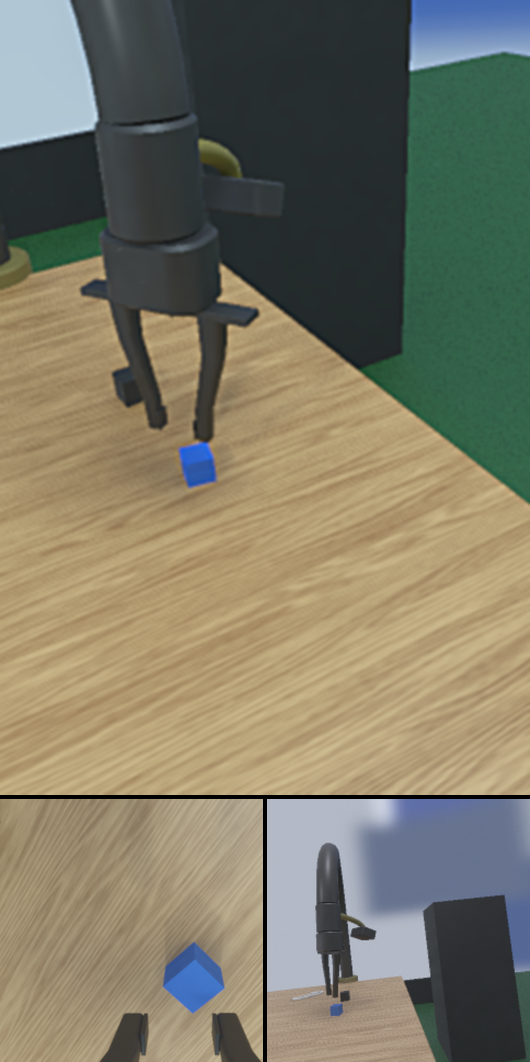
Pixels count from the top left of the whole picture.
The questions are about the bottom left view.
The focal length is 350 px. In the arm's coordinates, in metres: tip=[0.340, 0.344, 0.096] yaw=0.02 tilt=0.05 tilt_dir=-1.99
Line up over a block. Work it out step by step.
Block: at (193, 978)
Spot straight below the gripper: (181, 996)
Error right in the image ≈ 0.005 m
Error up in the image ≈ 0.011 m
Image right, in the arm's axes = (cos(yaw), sin(yaw)) = (cos(0.02), sin(0.02)) = (1.000, 0.020)
Image up, in the arm's axes = (-sin(yaw), cos(yaw)) = (-0.020, 1.000)
Move = error right × image right + error up × image up = 0.005 × (1.000, 0.020) + 0.011 × (-0.020, 1.000) = (0.005, 0.011) m
Target = tip + move = (0.340, 0.344) + (0.005, 0.011) = (0.345, 0.355) m
Length of the move = √(0.005² + 0.011²) = 0.012 m
Lined up to begin with (within 0.02 m)? 0.012 < 0.02, so yes
